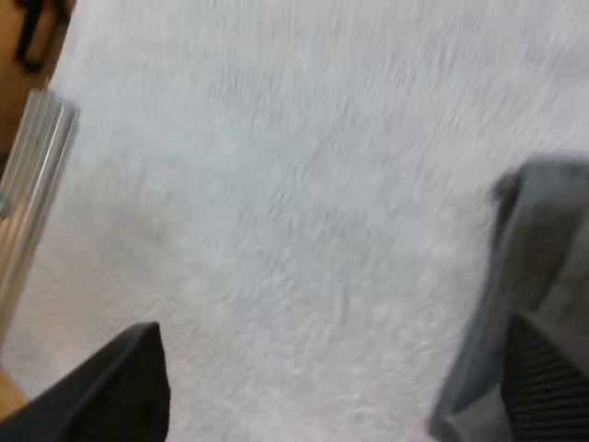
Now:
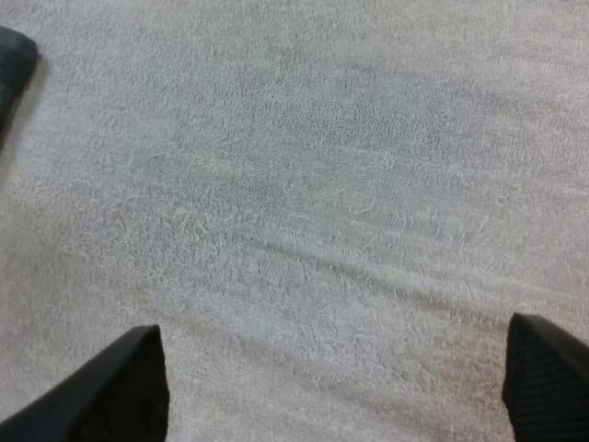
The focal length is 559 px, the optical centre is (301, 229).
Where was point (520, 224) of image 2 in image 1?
out of view
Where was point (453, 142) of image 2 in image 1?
out of view
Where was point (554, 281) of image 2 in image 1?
out of view
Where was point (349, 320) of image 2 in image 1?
out of view
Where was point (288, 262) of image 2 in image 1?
hidden
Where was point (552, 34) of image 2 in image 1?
out of view
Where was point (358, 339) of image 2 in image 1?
out of view
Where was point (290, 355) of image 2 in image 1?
out of view
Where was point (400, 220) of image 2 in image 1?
out of view
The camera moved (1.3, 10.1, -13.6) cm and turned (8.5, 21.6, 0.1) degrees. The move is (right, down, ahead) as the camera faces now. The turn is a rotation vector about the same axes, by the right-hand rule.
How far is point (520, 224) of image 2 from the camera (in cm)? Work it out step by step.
Same point in image 1: out of view, so can't triangulate
Depth ≈ 36.2 cm
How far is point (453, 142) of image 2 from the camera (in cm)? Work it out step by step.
Same point in image 1: out of view, so can't triangulate
Depth ≈ 38.8 cm
